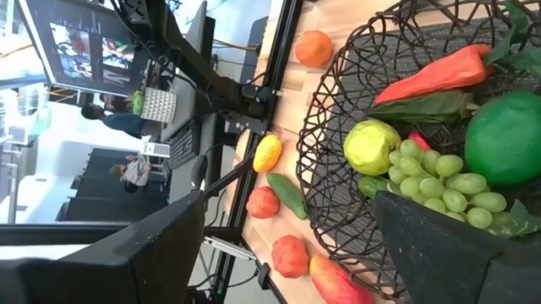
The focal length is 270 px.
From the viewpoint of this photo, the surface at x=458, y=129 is 12.6 inches away.
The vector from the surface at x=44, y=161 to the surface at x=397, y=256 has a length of 225.4 inches.
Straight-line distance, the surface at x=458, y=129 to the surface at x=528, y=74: 3.1 inches.
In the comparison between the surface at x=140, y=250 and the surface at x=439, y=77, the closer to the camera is the surface at x=140, y=250.
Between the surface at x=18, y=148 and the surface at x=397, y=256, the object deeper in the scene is the surface at x=18, y=148.
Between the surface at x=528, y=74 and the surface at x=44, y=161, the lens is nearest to the surface at x=528, y=74.
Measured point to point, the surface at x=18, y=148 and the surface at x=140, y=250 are 227.4 inches apart.
